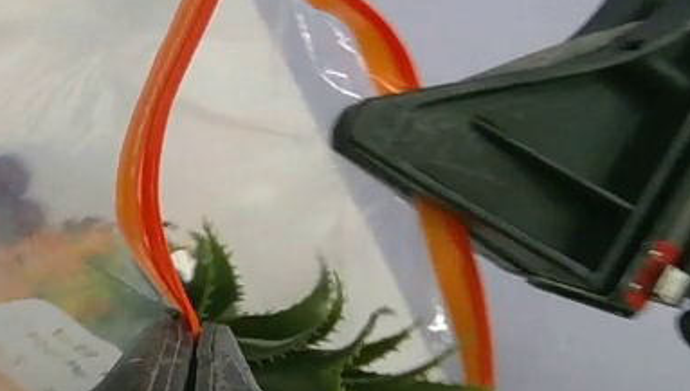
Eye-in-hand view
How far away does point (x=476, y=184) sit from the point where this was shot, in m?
0.220 m.
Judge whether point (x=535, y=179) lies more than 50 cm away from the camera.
No.
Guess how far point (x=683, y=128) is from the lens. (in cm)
22.6 cm.
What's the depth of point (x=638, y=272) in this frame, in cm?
22.1 cm.
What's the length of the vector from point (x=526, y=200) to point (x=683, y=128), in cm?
4.5 cm.
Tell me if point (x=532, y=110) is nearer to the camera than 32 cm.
Yes.
